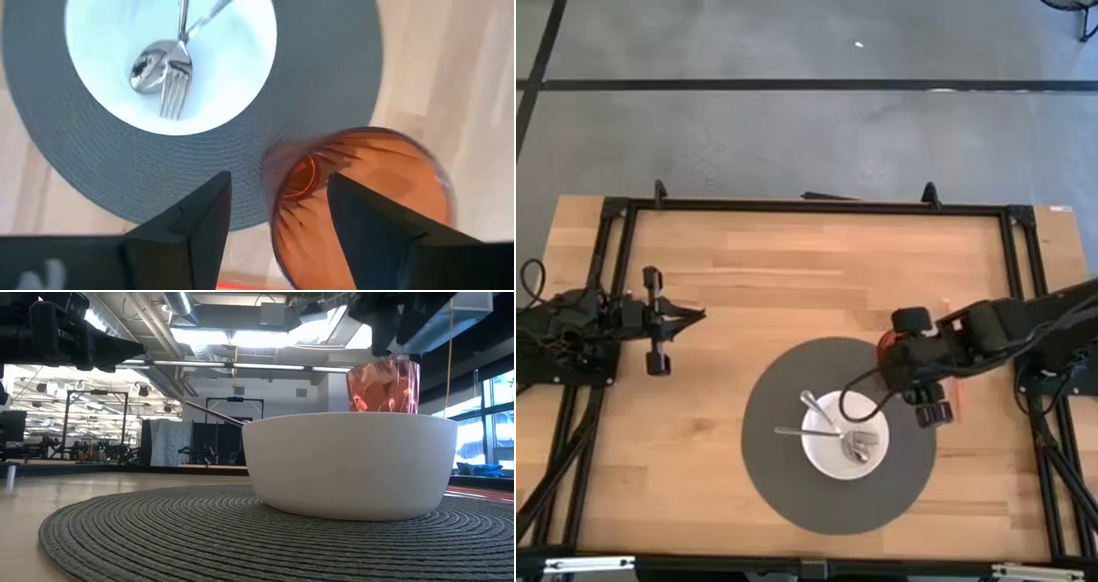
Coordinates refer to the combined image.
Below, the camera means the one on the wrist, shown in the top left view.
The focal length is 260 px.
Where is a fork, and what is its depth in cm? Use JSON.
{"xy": [173, 77], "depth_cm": 25.5}
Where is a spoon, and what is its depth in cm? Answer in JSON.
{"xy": [151, 66], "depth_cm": 24.2}
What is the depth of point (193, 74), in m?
0.260
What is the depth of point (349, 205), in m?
0.087
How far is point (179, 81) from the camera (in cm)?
25.7
